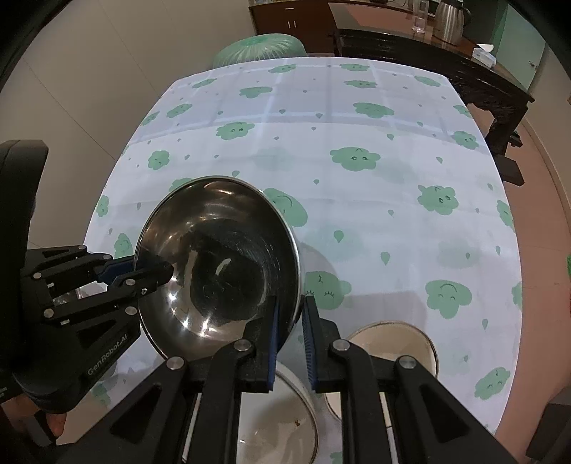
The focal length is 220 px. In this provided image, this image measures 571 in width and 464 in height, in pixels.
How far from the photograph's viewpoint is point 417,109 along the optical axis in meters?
0.290

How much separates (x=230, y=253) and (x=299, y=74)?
0.439m

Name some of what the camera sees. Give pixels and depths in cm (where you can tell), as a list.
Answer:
- cream bowl [393,343]: 17.5 cm
- green stool [257,46]
- white plate [286,421]: 18.4 cm

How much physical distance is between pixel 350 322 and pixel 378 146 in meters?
0.241

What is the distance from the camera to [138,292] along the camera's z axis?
0.380ft

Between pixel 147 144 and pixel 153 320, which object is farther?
pixel 147 144

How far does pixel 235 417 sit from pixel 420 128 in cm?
40.7

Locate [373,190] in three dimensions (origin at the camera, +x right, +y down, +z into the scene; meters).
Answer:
(0.107, -0.068, 0.252)

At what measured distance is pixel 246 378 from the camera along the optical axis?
0.065 m

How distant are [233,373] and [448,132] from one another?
434 mm

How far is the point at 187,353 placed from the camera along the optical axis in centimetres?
12.8

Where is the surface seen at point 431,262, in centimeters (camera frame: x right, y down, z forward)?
(16.7, 1.9, 21.3)

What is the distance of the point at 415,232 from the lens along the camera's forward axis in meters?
0.227

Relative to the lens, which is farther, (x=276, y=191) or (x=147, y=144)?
(x=147, y=144)

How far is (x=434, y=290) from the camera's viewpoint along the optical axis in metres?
0.203

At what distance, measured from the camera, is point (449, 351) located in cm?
17.6

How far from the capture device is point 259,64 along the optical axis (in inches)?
16.27

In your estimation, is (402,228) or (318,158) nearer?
(402,228)
